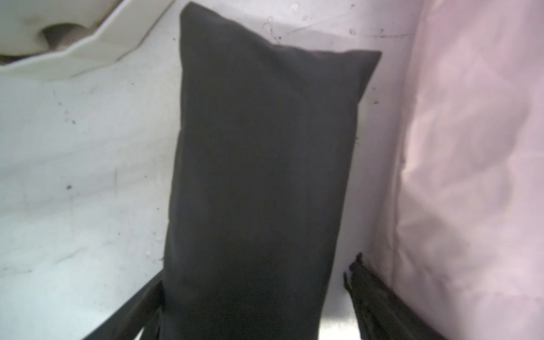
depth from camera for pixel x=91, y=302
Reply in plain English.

Looking through the camera, pixel x=91, y=302 is about 4 inches away.

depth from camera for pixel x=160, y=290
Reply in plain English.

Looking through the camera, pixel x=160, y=290 is about 3 inches away.

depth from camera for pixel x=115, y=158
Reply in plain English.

Looking through the camera, pixel x=115, y=158 is about 4 inches away.

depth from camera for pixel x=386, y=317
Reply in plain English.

Looking through the camera, pixel x=386, y=317 is about 3 inches away.

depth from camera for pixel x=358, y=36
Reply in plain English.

Looking through the camera, pixel x=358, y=36 is about 4 inches away.

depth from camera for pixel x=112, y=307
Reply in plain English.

Looking through the camera, pixel x=112, y=307 is about 4 inches away.

